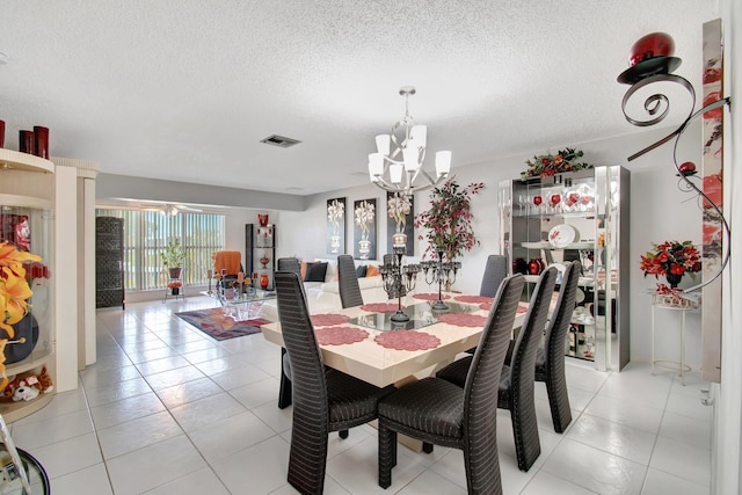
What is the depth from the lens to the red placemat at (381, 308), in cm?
267.0
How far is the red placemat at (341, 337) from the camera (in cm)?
189.9
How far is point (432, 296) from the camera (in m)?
3.21
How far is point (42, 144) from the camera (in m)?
2.69
